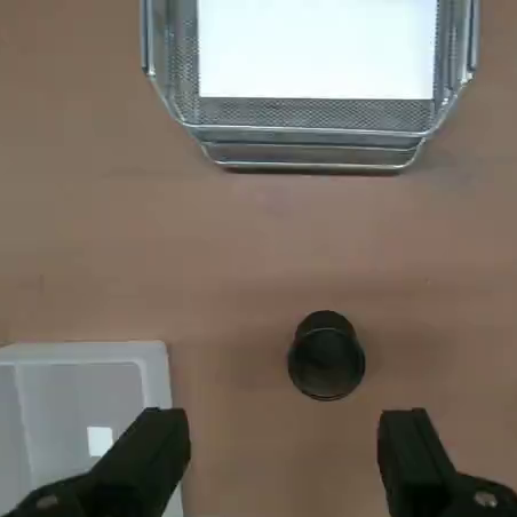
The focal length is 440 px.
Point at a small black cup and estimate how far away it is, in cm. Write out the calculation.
Position in the image: (327, 357)
Endpoints: (287, 355), (364, 355)
Apparent size = 364 − 287 = 77 px
Physical size ≈ 8.7 cm
Distance from the camera = focal length × physical size ÷ apparent size = 440 × 8.7 ÷ 77 = 49.7 cm
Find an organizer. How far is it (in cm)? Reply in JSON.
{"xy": [311, 126], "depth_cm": 40.5}
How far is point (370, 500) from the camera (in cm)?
63.9
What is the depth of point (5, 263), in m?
0.587
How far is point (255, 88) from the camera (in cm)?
39.7
